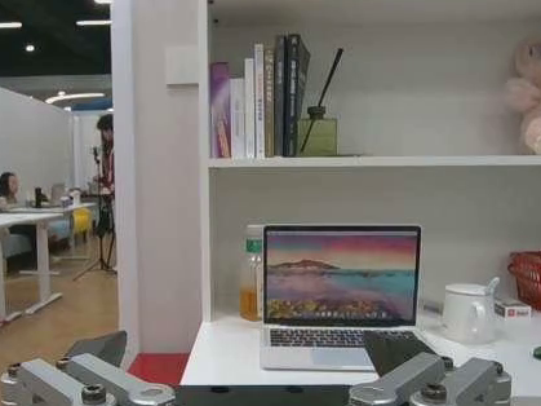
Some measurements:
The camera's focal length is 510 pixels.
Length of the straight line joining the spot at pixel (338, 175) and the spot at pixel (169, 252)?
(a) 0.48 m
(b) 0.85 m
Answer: a
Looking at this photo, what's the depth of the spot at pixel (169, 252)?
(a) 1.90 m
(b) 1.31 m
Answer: b
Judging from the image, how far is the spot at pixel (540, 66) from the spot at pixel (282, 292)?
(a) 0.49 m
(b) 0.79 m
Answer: b
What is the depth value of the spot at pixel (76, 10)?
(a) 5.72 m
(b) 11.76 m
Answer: a
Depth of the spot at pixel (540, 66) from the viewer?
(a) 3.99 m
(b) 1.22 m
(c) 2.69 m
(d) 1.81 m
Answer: b
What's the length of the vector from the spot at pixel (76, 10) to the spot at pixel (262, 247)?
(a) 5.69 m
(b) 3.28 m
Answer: a
